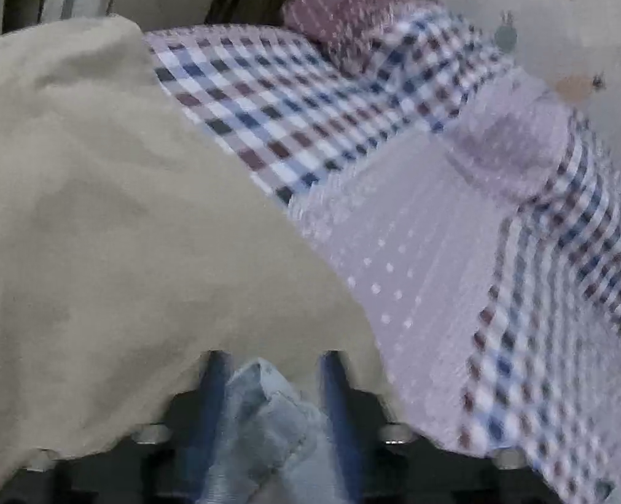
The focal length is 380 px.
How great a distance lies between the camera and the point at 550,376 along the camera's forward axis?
1.501 feet

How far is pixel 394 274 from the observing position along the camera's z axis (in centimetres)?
39.5

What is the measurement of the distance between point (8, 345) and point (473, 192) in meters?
0.725

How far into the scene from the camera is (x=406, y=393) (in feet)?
0.992

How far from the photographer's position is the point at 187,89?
0.406 m

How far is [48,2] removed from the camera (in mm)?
699

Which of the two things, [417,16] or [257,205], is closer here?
[257,205]

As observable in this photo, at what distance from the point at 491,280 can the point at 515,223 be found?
257 millimetres

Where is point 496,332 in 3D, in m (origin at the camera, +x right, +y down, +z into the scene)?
(0.243, 0.101, 0.441)

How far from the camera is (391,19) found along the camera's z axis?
0.661 meters

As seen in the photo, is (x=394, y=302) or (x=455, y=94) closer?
(x=394, y=302)

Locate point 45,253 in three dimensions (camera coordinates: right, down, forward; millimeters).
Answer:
(-97, 0, 115)

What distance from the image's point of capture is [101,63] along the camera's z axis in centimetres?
16.6

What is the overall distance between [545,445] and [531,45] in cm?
110.9

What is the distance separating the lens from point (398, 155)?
0.582m

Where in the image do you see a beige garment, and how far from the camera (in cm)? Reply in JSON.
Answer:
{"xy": [32, 239], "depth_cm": 11.3}

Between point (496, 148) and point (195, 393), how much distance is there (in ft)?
2.524

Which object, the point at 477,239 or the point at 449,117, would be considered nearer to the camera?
the point at 477,239
